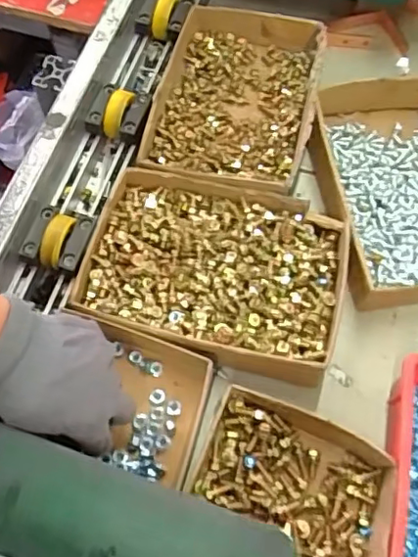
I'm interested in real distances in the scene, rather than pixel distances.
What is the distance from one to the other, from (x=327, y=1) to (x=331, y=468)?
1.647ft

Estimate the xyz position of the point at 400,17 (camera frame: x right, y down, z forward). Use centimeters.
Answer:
(22.8, -31.5, 69.8)

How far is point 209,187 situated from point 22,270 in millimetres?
184

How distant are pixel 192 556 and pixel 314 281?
0.766 ft

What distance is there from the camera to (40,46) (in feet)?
3.182

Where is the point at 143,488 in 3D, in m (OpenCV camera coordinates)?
(-0.044, 0.134, 0.389)

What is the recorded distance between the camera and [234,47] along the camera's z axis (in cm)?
63.4

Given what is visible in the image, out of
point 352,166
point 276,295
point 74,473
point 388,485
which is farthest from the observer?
point 352,166

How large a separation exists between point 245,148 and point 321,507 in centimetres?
32.5

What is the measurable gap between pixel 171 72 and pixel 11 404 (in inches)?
15.32

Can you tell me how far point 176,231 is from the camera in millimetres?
525

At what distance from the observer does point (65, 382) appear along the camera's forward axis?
38.7 centimetres

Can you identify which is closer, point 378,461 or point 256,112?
point 378,461

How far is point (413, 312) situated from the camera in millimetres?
540

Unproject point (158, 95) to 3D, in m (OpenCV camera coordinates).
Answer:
(-0.053, -0.189, 0.582)

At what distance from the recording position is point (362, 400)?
0.517m

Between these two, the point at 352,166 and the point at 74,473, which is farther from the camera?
the point at 352,166

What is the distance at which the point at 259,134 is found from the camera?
58.6 cm

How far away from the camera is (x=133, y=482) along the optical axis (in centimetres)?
39.1

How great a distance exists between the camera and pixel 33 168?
1.603 ft

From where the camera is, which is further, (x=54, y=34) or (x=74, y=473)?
(x=54, y=34)

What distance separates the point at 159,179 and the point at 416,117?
276mm

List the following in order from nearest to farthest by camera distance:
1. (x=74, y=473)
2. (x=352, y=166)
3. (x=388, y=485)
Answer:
1. (x=74, y=473)
2. (x=388, y=485)
3. (x=352, y=166)
